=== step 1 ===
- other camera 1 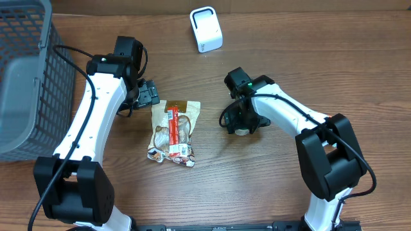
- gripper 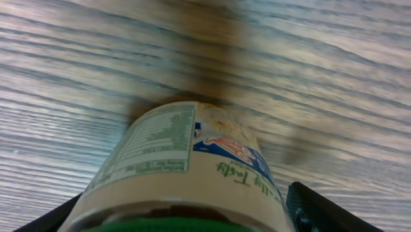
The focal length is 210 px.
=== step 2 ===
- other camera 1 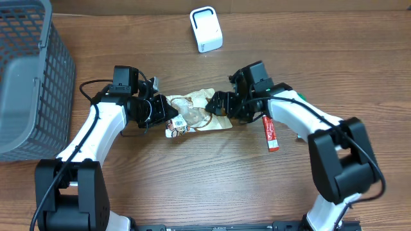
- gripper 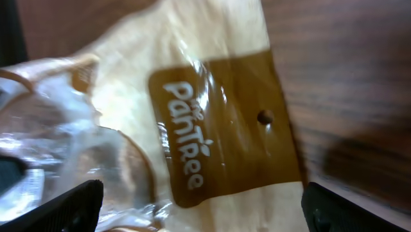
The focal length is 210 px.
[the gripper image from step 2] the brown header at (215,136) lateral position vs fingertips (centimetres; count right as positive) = 0.7
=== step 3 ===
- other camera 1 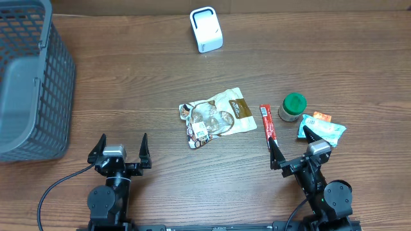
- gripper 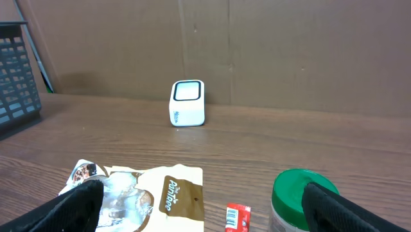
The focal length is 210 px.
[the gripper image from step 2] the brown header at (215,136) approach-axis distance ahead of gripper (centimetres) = 3.4
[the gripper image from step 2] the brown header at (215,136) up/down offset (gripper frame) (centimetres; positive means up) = 0.9
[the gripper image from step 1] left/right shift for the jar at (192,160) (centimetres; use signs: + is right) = -0.3
